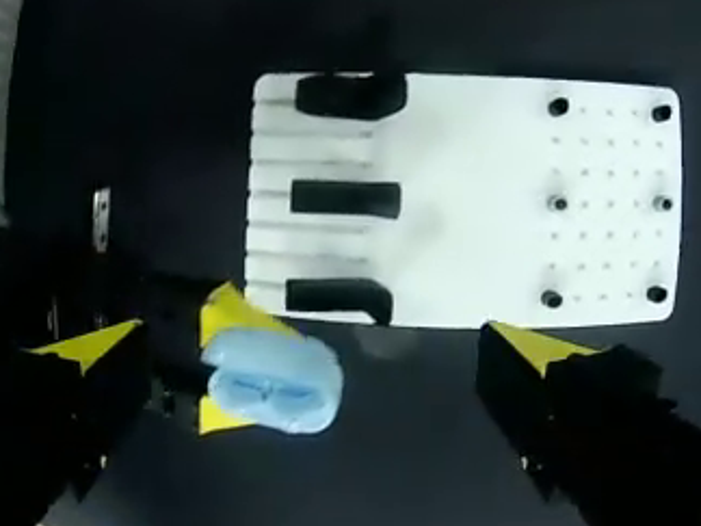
Question: the camera and the case seen at <273, 384> less than 0.07m apart? Format: JSON
Answer: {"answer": false}

Question: the camera and point <61, 87> less than 0.5m apart? Format: JSON
Answer: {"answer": true}

Question: the camera and point <280, 278> less than 0.2m apart? Format: JSON
Answer: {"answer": false}

Question: the camera and point <511, 347> less than 0.21m apart? Format: JSON
Answer: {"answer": true}

Question: the camera and point <18, 83> less than 0.2m apart? Format: JSON
Answer: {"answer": false}

